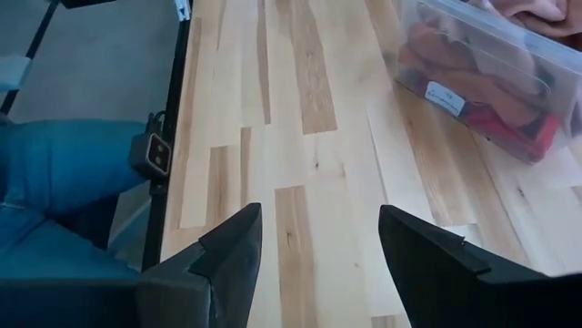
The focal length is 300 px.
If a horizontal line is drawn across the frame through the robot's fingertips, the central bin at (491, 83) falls above it.
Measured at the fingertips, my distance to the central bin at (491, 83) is 12 inches.
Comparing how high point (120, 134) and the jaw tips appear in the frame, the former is higher.
